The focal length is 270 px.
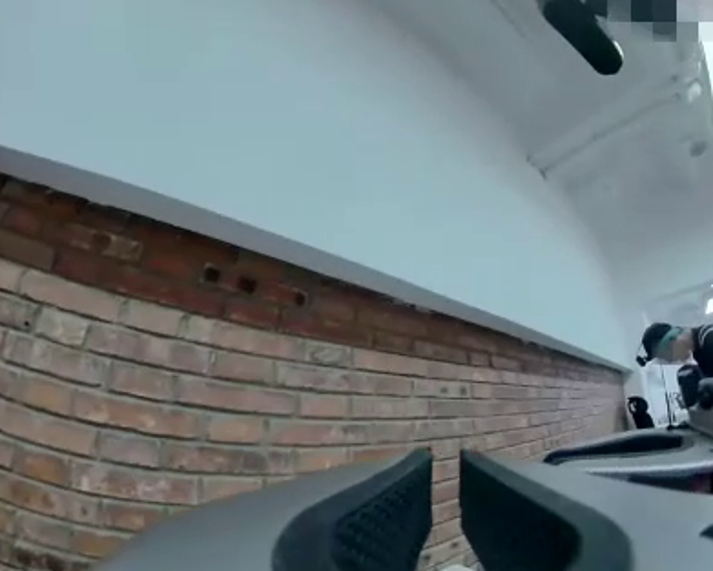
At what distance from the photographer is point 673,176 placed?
164.2 cm

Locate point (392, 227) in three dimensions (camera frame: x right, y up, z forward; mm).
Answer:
(91, 154, 724)

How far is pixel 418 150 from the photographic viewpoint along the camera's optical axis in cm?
93.4

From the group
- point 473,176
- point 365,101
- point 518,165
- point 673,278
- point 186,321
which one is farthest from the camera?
point 673,278

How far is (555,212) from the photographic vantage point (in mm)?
1653

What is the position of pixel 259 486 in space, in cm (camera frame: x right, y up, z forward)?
(-21.4, -38.1, 47.9)

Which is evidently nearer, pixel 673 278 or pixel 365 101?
pixel 365 101

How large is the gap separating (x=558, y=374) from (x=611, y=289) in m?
1.868

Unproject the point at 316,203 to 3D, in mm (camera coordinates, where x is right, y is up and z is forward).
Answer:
(-93, 182, 633)

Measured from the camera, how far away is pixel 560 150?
166.6 centimetres

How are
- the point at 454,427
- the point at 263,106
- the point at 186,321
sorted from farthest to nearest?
the point at 454,427, the point at 263,106, the point at 186,321

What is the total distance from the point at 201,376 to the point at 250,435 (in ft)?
0.483

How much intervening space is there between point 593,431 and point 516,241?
4.569 ft

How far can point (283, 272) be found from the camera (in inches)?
27.10

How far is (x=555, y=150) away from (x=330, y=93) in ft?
6.110

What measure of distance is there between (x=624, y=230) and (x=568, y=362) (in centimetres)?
259.4

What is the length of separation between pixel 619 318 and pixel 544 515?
10.445ft

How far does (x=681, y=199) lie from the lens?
1.805 m

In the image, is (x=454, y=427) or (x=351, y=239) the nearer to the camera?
(x=351, y=239)

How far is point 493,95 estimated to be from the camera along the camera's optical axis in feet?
5.619

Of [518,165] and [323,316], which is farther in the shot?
[518,165]

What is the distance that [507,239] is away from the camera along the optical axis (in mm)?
1058

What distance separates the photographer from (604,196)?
2189mm
